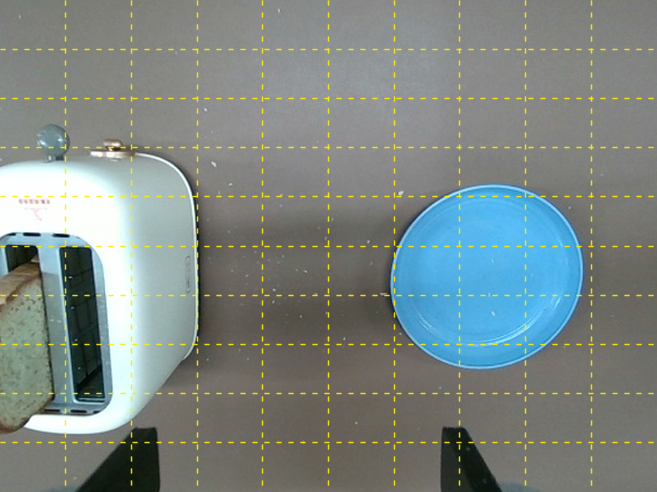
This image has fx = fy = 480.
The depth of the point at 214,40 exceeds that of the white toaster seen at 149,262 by 8.7 centimeters.
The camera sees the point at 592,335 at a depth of 52.9 centimeters.
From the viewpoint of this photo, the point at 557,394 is 54.5 centimeters away.
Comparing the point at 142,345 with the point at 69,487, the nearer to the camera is the point at 142,345.
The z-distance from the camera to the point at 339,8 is 46.6 centimeters.
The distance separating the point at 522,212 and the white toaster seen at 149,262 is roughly 36.3 centimeters.
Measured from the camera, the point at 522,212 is 49.1 centimeters away.
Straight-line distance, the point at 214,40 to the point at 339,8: 12.6 centimeters.
